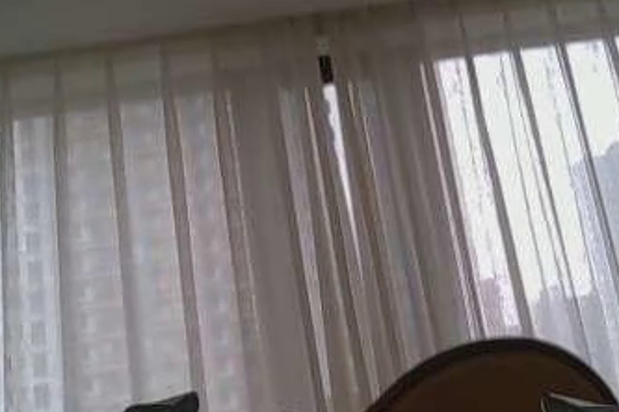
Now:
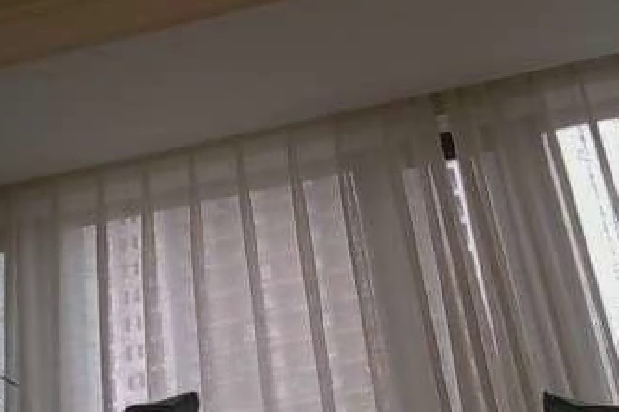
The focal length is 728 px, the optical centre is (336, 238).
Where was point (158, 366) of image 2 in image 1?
[16, 285]
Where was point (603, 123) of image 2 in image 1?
[478, 58]
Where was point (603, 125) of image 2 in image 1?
[478, 60]
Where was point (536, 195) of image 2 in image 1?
[410, 126]
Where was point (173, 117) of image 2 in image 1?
[34, 18]
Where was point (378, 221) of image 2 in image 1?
[251, 143]
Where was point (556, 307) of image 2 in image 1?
[422, 237]
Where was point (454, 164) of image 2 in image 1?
[331, 89]
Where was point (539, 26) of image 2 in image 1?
out of view
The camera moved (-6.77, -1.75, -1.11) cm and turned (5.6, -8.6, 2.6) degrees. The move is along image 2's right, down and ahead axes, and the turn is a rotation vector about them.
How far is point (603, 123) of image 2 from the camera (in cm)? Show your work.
Same point in image 1: (478, 58)
Lens distortion: small
Corrected for the turn = (478, 58) rotated by (-5.6, 8.6, -2.6) degrees = (585, 117)
Shift in x = 585 - 603 = -18 px
Pixels from centre = 585 - 336 = 249 px
Depth = (focal length * move right - pixels from centre * move ahead) / shift = (728 * (-6.77) - 249 * (-1.11)) / (-18) = (-4928.56 - (-276.39)) / (-18) = -4652.17 / (-18) = 258.5 cm
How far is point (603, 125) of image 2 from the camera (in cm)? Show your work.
Same point in image 1: (478, 60)
Lens distortion: small
Corrected for the turn = (478, 60) rotated by (-5.6, 8.6, -2.6) degrees = (585, 119)
Shift in x = 585 - 603 = -18 px
Pixels from centre = 585 - 336 = 249 px
Depth = (focal length * move right - pixels from centre * move ahead) / shift = (728 * (-6.77) - 249 * (-1.11)) / (-18) = (-4928.56 - (-276.39)) / (-18) = -4652.17 / (-18) = 258.5 cm
